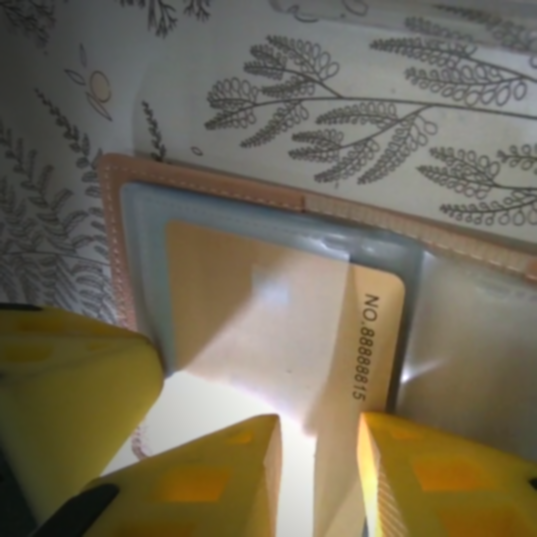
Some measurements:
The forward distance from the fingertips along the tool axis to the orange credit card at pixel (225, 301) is 1.7 cm.
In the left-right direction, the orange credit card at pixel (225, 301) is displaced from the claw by 2.2 cm to the left.
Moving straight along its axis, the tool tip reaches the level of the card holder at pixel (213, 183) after 2.6 cm.
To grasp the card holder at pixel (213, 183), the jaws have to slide left.
